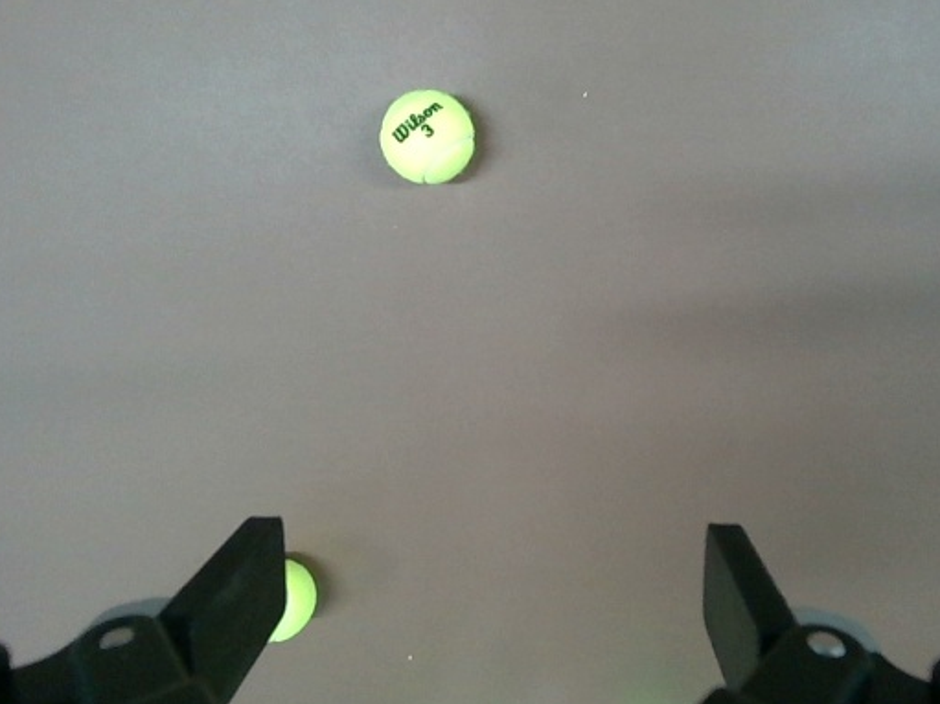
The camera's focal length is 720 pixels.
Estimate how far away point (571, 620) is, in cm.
64.8
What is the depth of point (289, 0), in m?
0.542
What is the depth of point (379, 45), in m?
0.547
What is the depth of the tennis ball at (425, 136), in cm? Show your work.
Real size ≈ 6.7 cm
Opposite edges: (379, 136), (473, 136)
Apparent size = 473 − 379 = 94 px
Distance from the camera = focal length × real size ÷ apparent size = 720 × 6.7 ÷ 94 = 51.3 cm
